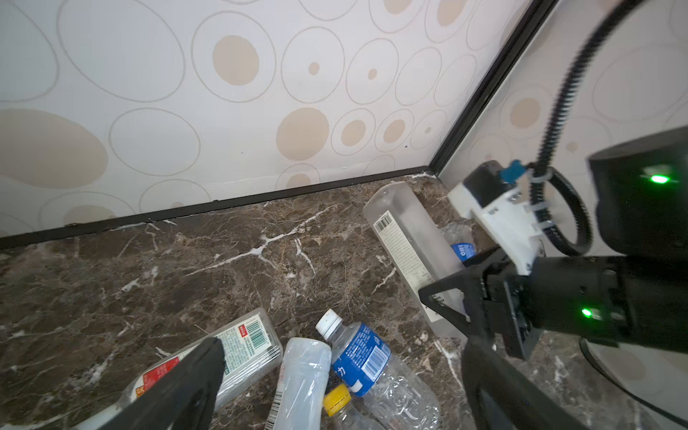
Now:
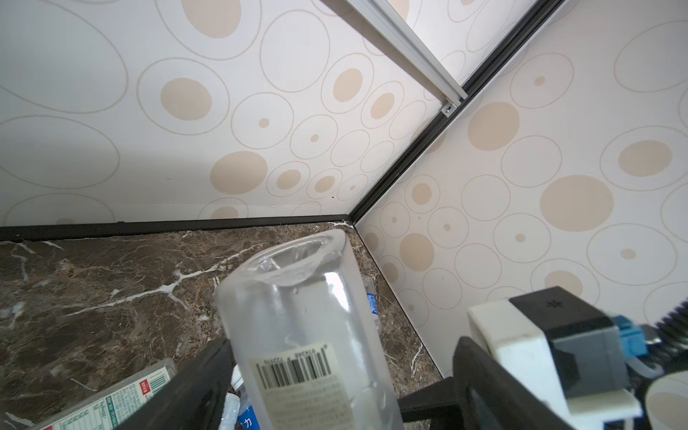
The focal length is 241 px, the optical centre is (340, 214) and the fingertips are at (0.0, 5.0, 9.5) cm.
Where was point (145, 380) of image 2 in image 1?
[242, 324]
